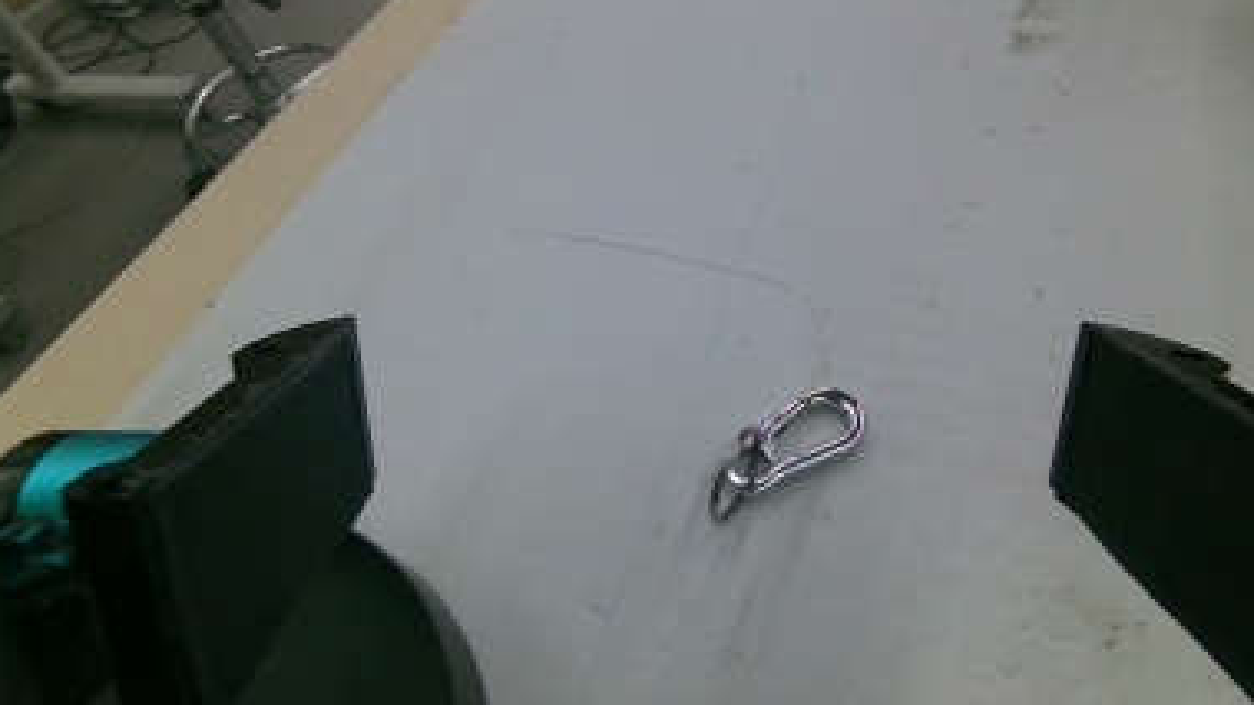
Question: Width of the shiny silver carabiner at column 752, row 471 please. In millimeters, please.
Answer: roughly 19 millimeters

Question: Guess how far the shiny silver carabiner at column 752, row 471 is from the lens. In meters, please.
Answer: roughly 0.220 meters

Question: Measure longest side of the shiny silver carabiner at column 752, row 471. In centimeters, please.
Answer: roughly 5.3 centimeters

